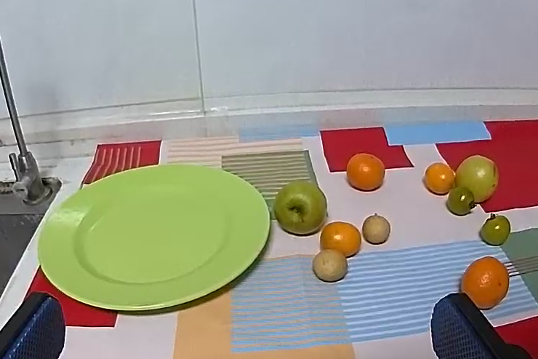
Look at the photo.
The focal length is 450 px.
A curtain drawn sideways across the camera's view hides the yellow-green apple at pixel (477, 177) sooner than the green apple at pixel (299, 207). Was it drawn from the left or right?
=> right
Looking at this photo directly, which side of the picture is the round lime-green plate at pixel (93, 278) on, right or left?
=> left
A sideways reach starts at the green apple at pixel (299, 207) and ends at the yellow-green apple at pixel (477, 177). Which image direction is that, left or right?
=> right
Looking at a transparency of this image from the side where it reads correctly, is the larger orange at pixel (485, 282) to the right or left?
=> right
